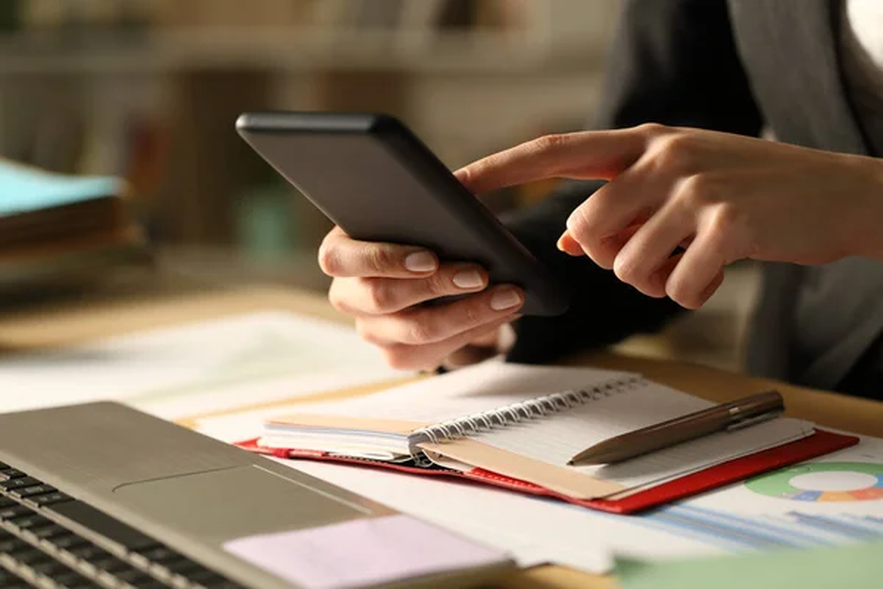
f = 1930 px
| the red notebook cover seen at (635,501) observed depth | 65 cm |
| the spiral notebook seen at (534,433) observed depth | 71 cm |
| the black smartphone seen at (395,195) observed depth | 70 cm |
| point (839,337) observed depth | 93 cm |
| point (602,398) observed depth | 76 cm |
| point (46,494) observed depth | 63 cm |
